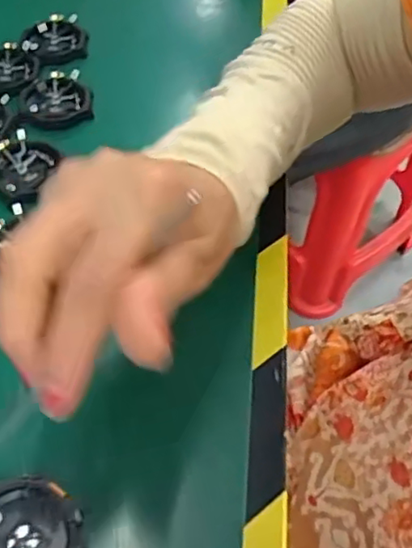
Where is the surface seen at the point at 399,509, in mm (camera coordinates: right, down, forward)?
(107, 132, 357)

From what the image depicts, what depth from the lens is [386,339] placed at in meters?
0.433

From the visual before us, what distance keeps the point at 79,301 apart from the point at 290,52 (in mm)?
211

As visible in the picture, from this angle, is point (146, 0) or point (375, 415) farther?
point (146, 0)

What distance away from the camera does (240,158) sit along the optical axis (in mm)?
257

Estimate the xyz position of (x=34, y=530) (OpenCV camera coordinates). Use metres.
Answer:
(-0.076, 0.113, 0.259)

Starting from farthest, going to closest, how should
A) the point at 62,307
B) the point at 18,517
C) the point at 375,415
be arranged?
the point at 375,415 → the point at 18,517 → the point at 62,307

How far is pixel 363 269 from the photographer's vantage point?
119.2cm

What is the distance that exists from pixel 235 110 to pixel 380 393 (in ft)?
0.725

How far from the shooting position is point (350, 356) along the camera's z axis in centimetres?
46.5

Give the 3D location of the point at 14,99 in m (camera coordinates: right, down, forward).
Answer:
(-0.139, -0.127, 0.407)

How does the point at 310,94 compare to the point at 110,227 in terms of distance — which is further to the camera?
the point at 310,94

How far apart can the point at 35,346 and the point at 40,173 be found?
0.216 m

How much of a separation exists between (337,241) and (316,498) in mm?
759

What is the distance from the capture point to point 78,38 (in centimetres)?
45.4

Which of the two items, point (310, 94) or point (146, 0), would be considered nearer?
point (310, 94)

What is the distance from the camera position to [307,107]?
0.317 m

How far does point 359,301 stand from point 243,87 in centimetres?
103.0

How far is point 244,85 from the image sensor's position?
0.304 metres

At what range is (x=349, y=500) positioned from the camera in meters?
0.383

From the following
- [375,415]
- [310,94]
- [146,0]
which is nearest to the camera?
[310,94]

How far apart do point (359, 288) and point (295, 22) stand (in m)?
0.986

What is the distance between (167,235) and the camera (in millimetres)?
194
